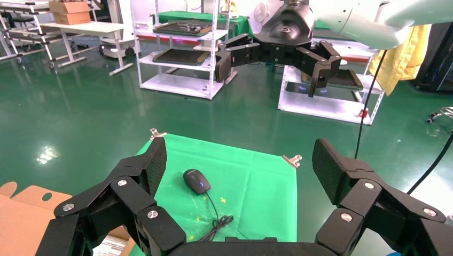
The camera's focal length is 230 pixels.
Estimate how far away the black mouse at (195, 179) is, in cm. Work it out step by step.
True span ≈ 9.9 cm
Edges: (186, 170), (206, 191)
Apparent span = √((206 − 186)² + (191 − 170)²) = 29 px
Depth = focal length × true span ÷ apparent span = 230 × 9.9 ÷ 29 = 78.5 cm
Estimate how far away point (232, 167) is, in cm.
85.1
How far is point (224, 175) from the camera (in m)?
0.815
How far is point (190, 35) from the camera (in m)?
2.229
